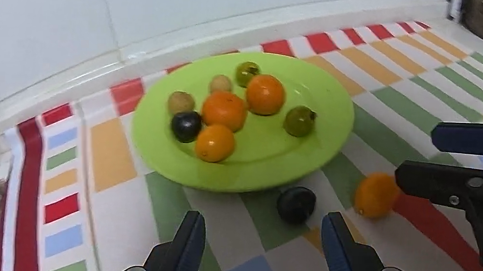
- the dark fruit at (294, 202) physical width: 2.7 centimeters
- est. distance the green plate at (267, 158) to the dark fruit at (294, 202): 6.2 centimeters
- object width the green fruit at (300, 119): 2.6 centimeters
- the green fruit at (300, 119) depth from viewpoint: 25.9 centimeters
